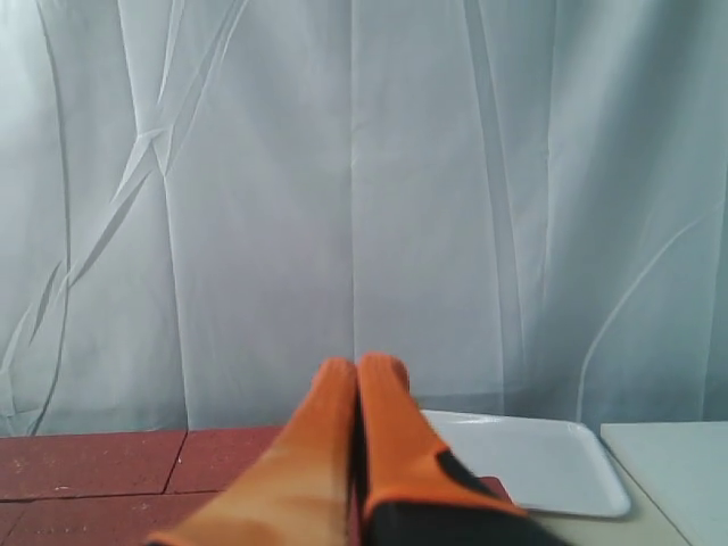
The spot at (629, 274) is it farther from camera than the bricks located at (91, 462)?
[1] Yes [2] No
[1] Yes
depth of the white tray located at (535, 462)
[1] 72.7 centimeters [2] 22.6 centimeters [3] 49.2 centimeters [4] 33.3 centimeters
[1] 72.7 centimeters
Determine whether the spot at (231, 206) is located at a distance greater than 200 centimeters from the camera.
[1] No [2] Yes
[1] No
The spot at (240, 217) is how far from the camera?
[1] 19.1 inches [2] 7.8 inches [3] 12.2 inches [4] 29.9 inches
[4] 29.9 inches
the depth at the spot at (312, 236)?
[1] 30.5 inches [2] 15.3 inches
[1] 30.5 inches
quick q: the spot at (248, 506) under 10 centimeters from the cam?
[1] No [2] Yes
[2] Yes
